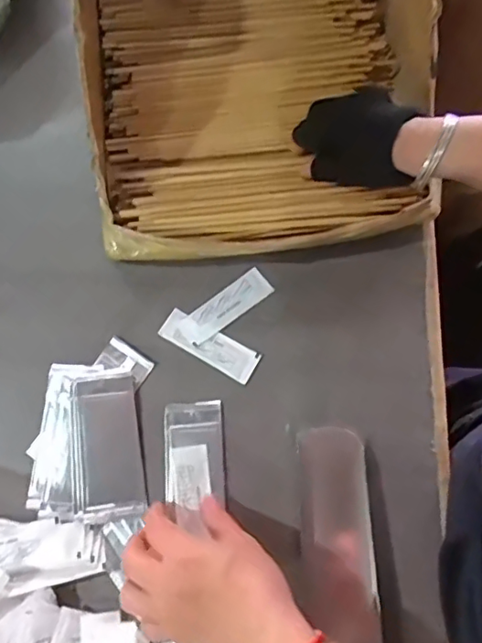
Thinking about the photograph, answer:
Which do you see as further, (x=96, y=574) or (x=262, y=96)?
(x=262, y=96)

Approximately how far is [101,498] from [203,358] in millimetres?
145

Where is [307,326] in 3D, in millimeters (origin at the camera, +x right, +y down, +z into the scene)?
(61, 4, 507)

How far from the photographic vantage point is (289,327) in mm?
505

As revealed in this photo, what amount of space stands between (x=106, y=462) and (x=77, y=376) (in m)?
0.083

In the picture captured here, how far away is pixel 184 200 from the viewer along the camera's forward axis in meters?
0.519

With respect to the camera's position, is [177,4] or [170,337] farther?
[177,4]

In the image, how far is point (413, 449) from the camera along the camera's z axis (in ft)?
1.534

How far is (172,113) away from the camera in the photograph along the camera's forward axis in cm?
54.6

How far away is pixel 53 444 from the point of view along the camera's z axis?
0.475 metres

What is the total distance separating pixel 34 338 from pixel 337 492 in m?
0.303

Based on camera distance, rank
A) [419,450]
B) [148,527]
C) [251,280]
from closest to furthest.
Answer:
1. [148,527]
2. [419,450]
3. [251,280]

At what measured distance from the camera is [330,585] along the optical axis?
1.409 feet

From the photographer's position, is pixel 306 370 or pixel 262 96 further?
pixel 262 96

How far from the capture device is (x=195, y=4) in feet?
1.831

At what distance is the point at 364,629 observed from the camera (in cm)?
41.4

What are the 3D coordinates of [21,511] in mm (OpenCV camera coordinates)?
(-182, 158, 458)

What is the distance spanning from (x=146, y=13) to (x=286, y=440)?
45.5 cm

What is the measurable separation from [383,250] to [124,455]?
0.299 metres

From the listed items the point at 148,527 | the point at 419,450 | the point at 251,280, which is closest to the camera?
the point at 148,527

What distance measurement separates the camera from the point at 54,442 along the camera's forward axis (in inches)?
18.71

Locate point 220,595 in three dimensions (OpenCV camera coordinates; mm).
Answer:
(-13, 177, 361)

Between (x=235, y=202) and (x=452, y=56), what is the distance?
41.5 cm
